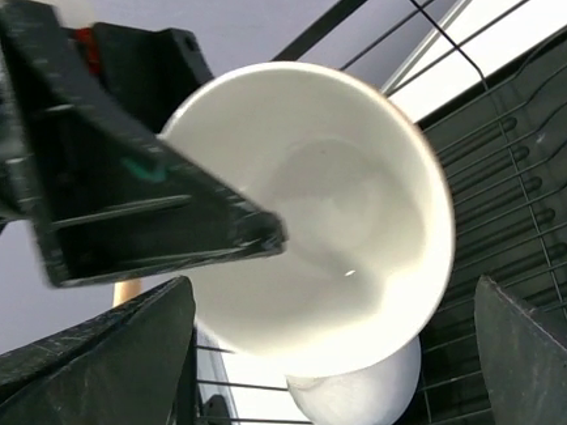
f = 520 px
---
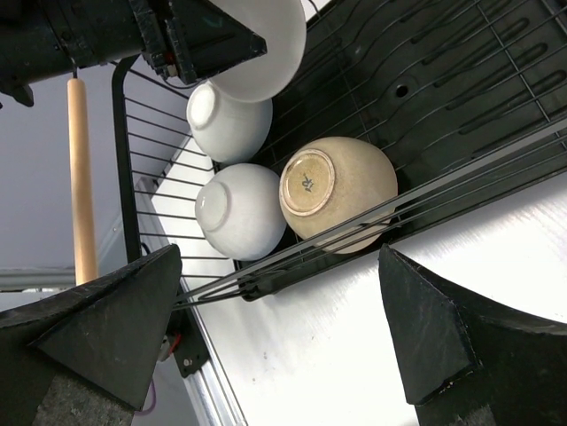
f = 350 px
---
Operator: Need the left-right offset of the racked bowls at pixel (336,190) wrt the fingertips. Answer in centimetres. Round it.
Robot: Right by 4 cm.
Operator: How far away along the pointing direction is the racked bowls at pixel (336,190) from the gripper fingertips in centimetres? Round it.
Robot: About 12 cm.
